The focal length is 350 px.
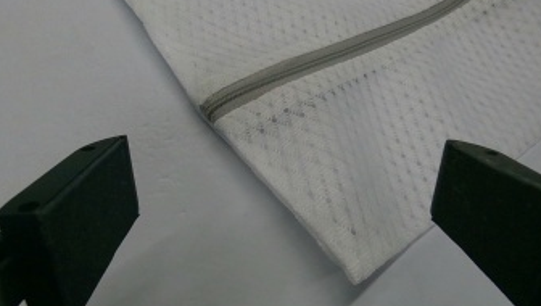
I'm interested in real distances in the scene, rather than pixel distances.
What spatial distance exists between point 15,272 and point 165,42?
13.5 centimetres

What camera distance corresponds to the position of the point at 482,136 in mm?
164

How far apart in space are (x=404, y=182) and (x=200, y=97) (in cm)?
9.5

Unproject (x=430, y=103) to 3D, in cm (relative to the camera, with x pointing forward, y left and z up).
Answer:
(16.8, -7.6, 2.3)

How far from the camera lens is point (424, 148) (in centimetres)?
15.5

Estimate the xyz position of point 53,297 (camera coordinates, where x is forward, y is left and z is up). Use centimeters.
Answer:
(6.5, 4.2, -2.8)

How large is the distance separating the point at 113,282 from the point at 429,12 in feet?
0.689

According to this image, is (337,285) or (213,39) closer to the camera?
(337,285)

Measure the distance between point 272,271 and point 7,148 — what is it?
11.3 centimetres

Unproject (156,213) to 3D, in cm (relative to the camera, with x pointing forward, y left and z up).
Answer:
(12.7, 4.2, -2.2)

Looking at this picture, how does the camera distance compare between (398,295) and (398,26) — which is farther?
(398,26)

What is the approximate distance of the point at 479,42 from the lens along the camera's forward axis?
0.195m

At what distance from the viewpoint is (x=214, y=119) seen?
14.9cm

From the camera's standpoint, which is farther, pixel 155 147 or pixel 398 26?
pixel 398 26

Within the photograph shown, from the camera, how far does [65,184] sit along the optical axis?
0.228 ft

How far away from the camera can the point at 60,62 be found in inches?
6.28

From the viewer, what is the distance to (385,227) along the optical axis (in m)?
0.136

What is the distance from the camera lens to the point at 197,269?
0.387 feet

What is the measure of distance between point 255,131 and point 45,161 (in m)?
0.083

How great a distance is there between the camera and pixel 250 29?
18.4 cm
